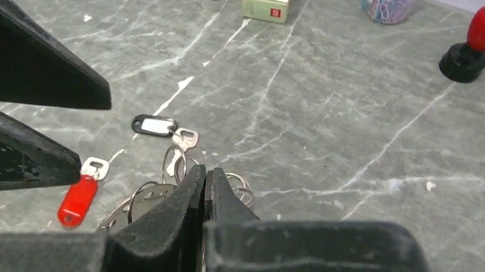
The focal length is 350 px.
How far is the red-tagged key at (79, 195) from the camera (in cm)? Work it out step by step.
True span ≈ 6.8 cm
Edge pixels: (65, 225), (98, 159)
Span in the image = √((98 - 65)² + (225 - 159)²) = 74 px
Distance from the camera = focal length × true span / span in the image = 350 × 6.8 / 74 = 32.2 cm
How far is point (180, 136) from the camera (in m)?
0.35
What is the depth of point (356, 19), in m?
0.44
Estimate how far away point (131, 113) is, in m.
0.37
